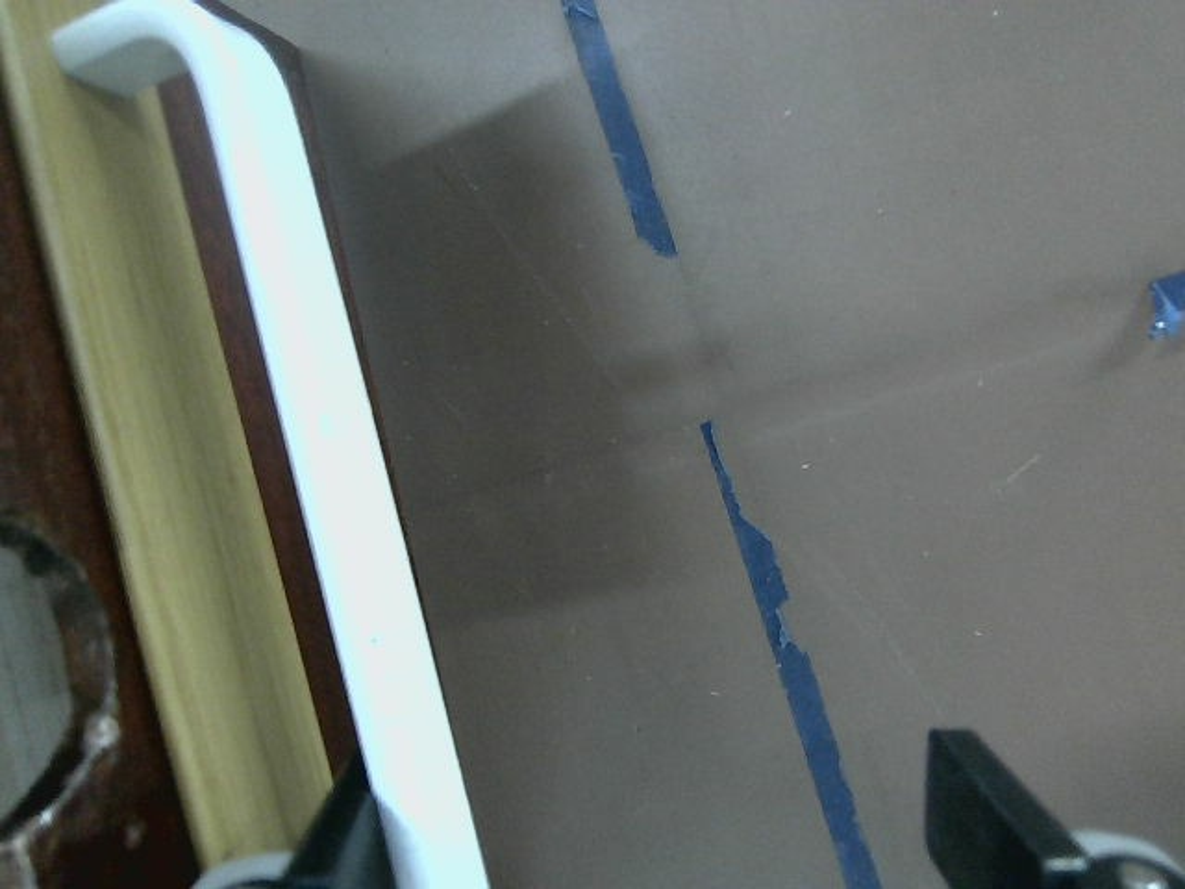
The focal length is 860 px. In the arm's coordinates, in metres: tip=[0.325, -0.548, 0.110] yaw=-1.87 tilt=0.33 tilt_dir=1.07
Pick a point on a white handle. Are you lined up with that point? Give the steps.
White handle: at (130, 45)
Where the gripper would land: (750, 622)
Offset right in the picture ≈ -0.089 m
Offset up in the picture ≈ 0.133 m
Picture right, in the arm's axes = (cos(yaw), sin(yaw)) = (cos(-1.87), sin(-1.87)) = (-0.295, -0.956)
Picture up, in the arm's axes = (-sin(yaw), cos(yaw)) = (0.956, -0.295)
Move = offset right × picture right + offset up × picture up = -0.089 × (-0.295, -0.956) + 0.133 × (0.956, -0.295) = (0.153, 0.046) m
New position = tip + move = (0.325, -0.548) + (0.153, 0.046) = (0.478, -0.502) m
Length of the move = √(0.153² + 0.046²) = 0.160 m
Lined up (within 0.02 m)? 0.160 ≥ 0.02, so no
